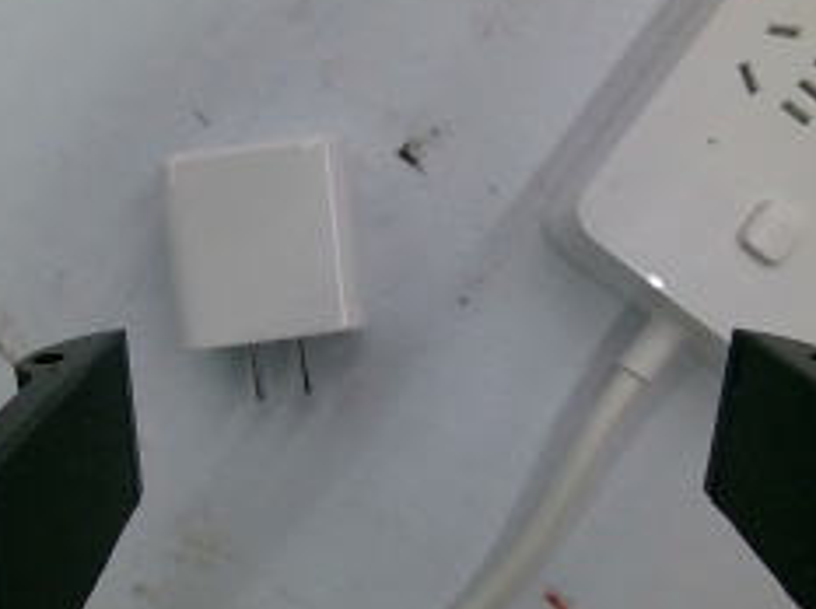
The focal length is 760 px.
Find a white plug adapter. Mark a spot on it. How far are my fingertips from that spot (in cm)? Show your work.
Where the fingertips would meet: at (426, 410), depth ~ 11.2 cm
White plug adapter: at (260, 243), depth ~ 19.1 cm
Ahead = object depth - fingertip depth = 19.1 - 11.2 = 7.9 cm
Right of the fingertips ~ -3.4 cm
Down from the fingertips ~ -3.8 cm
Distance = sqrt(ahead**2 + right**2 + down**2) = sqrt(7.9**2 + (-3.4)**2 + (-3.8)**2) = 9.4 cm
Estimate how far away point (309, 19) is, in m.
0.209
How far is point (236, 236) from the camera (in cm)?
19.1
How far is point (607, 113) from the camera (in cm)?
20.9
